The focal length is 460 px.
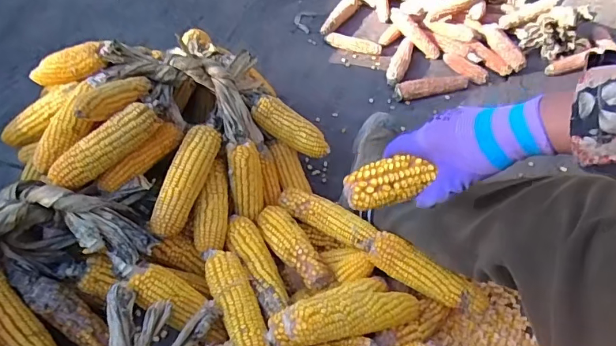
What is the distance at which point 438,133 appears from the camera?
18.92 inches

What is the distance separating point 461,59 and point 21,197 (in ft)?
3.497

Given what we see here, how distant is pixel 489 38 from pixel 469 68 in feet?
0.485

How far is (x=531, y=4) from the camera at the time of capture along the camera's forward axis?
52.24 inches

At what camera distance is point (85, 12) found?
1484mm

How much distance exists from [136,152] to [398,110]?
66.9cm

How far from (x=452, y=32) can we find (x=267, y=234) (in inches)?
33.49

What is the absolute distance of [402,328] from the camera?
0.666 meters

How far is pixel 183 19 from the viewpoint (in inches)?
58.60

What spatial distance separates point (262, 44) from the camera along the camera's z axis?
1339 millimetres

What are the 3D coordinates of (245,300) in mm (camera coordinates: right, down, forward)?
(-91, 186, 675)

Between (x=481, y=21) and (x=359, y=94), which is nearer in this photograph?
(x=359, y=94)

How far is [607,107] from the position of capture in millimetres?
371

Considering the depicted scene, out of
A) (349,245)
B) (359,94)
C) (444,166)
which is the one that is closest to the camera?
(444,166)

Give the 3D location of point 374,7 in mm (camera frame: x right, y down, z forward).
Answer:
(209, -523, 1461)

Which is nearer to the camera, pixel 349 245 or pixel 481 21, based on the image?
pixel 349 245

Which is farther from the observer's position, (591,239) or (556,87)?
(556,87)

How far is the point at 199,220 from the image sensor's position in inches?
29.90

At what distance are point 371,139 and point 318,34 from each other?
59.3 cm

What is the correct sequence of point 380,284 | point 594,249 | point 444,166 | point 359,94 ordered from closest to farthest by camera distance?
point 594,249, point 444,166, point 380,284, point 359,94

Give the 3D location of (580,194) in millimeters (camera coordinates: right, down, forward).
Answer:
(265, 20, 449)

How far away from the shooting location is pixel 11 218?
0.636m

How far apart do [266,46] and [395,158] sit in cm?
91.7
